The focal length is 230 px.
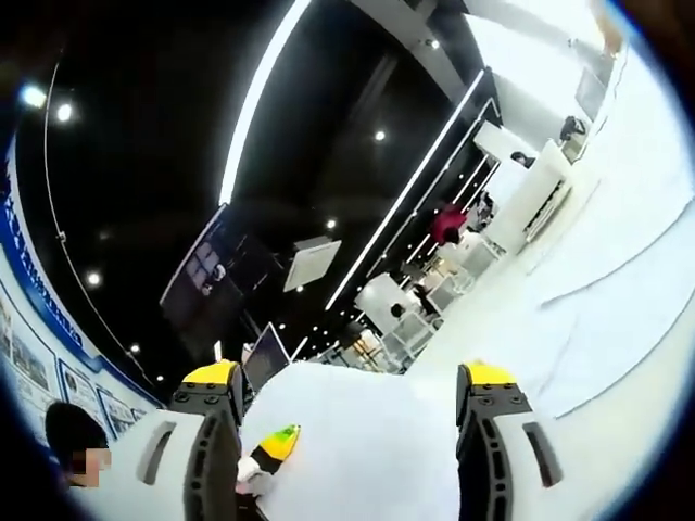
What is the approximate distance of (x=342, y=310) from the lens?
5.699 m

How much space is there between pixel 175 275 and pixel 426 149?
163.65 inches

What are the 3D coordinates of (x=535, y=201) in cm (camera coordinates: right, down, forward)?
(61.2, -20.4, 54.0)

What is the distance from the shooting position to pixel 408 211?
5014 mm

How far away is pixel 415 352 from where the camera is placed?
282.6 cm

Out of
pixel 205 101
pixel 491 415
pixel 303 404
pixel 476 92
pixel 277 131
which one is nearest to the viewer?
pixel 491 415

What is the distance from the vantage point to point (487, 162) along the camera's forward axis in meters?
4.882

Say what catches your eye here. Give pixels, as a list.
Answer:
- paper [348, 445]

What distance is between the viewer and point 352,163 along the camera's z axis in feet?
9.733

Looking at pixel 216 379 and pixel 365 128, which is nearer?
pixel 216 379

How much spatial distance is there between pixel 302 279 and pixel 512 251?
3385 mm

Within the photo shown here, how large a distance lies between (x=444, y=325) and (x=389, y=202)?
11.934ft

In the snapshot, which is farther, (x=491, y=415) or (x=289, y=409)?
(x=289, y=409)

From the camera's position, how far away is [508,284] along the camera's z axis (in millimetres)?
468

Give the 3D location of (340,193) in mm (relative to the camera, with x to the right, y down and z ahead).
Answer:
(-116, -1032, 3261)

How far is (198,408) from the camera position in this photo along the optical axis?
0.171ft

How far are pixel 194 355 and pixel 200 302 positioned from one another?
0.832 ft

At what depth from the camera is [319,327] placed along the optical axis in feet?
17.659
